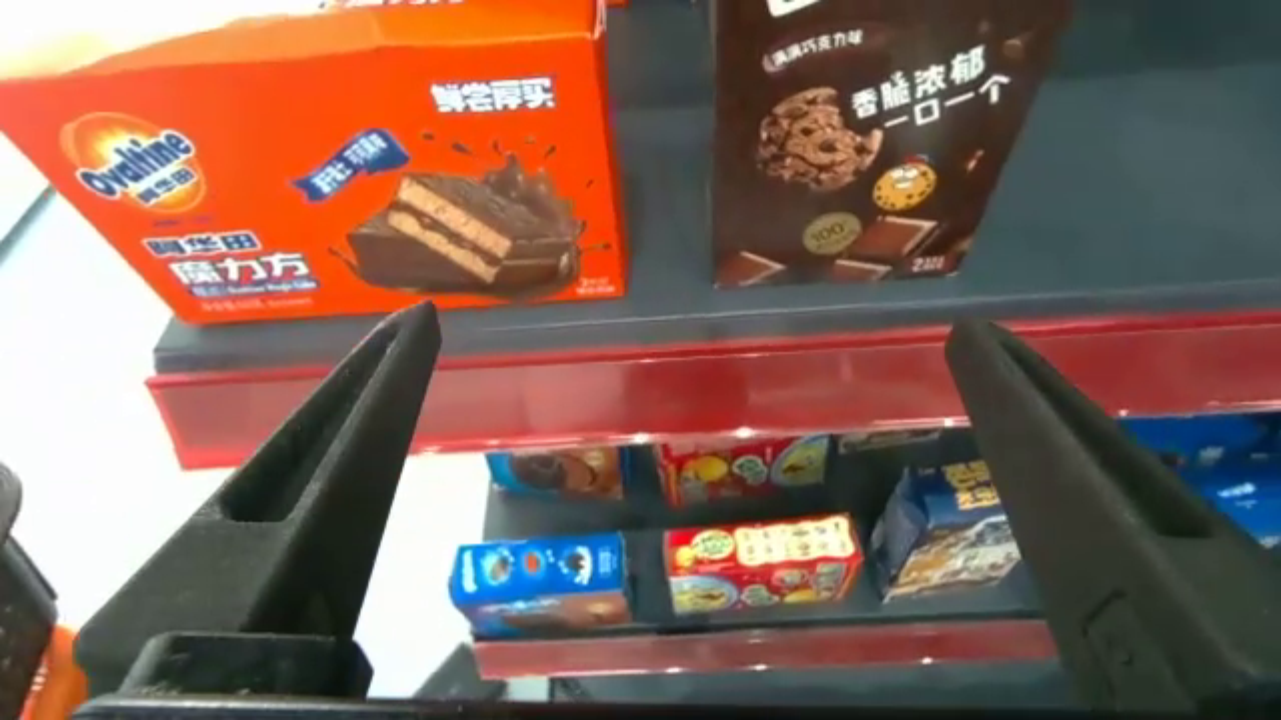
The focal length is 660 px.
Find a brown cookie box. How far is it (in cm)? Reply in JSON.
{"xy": [821, 221], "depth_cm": 21.6}
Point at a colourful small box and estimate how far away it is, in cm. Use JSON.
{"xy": [731, 469], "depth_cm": 58.0}
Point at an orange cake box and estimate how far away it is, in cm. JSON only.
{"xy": [341, 159], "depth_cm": 19.7}
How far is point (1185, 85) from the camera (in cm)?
29.6
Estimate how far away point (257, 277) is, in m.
0.23
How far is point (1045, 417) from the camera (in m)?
0.09
